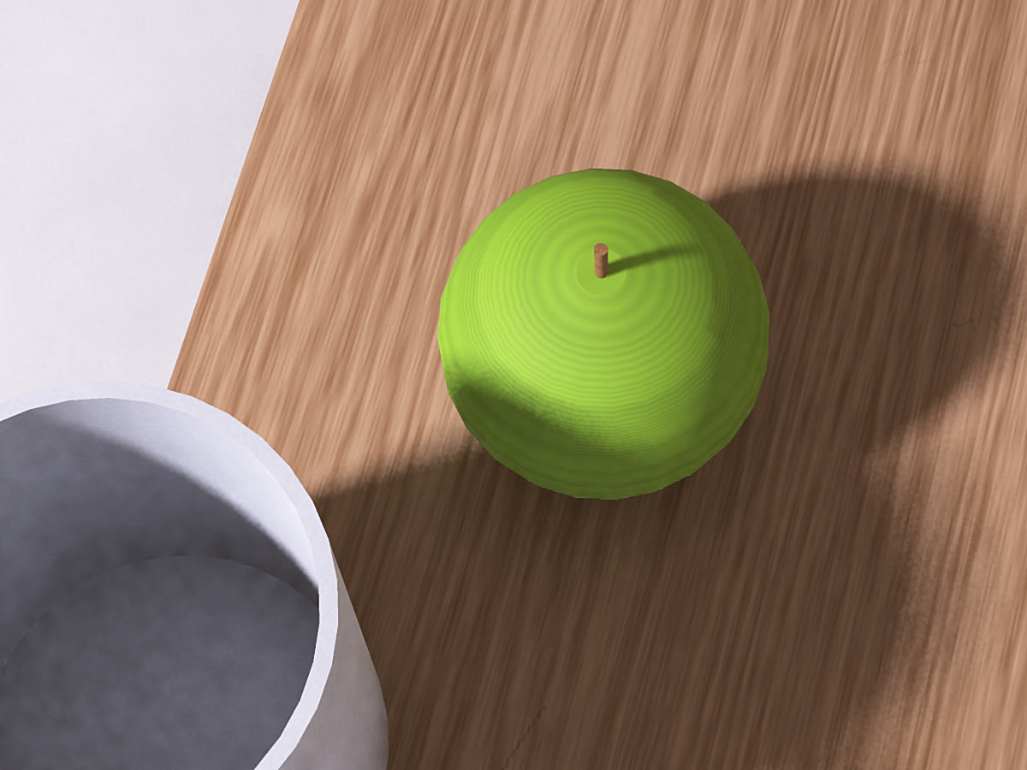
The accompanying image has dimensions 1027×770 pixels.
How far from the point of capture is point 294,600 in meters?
0.507

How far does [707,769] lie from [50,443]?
142mm

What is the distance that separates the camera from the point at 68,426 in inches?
17.36

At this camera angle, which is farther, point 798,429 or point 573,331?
point 798,429

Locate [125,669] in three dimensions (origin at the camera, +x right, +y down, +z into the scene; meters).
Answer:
(-0.076, 0.055, 0.503)

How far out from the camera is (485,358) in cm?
47.6

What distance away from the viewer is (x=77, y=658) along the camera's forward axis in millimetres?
505

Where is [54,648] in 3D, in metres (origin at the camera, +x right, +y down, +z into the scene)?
(-0.090, 0.052, 0.505)

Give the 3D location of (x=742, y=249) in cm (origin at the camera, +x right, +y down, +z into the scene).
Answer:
(4.3, -2.6, 48.8)

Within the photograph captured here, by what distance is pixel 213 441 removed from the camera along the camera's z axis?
43.7 cm

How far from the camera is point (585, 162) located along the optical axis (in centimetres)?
54.3

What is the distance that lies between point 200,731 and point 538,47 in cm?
16.4

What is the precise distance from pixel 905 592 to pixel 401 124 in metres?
0.146

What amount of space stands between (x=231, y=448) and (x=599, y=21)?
0.538ft

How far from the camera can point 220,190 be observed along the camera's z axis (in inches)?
21.49

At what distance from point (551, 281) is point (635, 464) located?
0.038 meters

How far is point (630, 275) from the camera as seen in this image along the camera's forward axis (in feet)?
1.541

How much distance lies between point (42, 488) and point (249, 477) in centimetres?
4.2

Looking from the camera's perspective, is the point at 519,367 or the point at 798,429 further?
the point at 798,429

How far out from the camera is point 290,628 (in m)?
0.505
